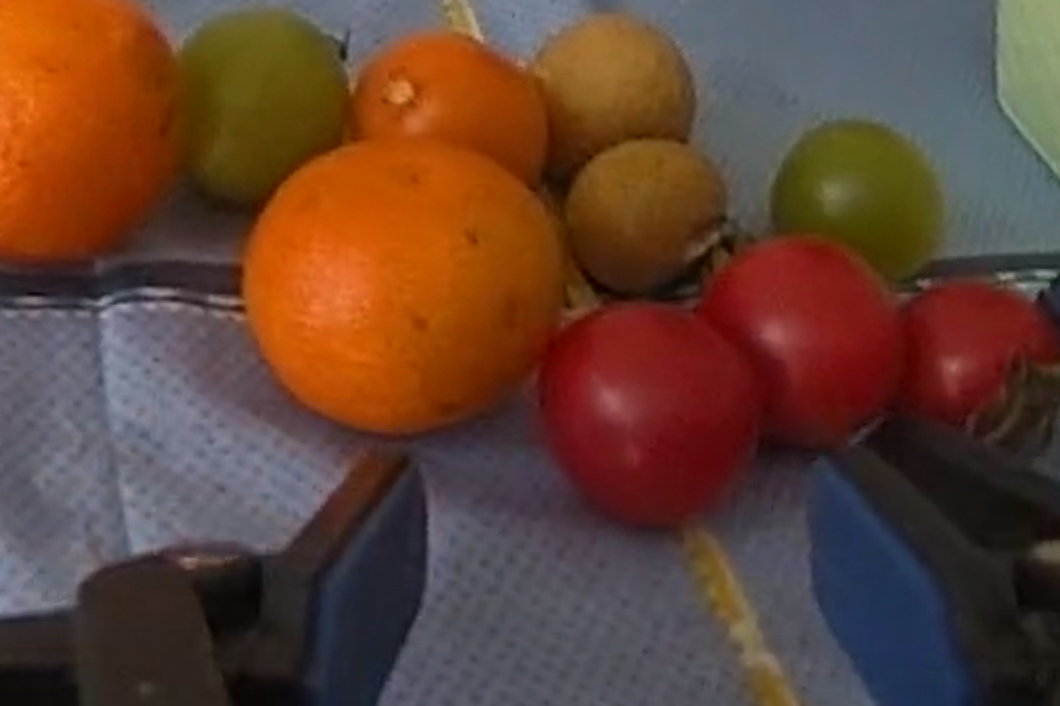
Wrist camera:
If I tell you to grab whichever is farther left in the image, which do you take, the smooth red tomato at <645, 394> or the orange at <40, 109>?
the orange
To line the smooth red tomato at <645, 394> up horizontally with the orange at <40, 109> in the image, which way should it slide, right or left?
left
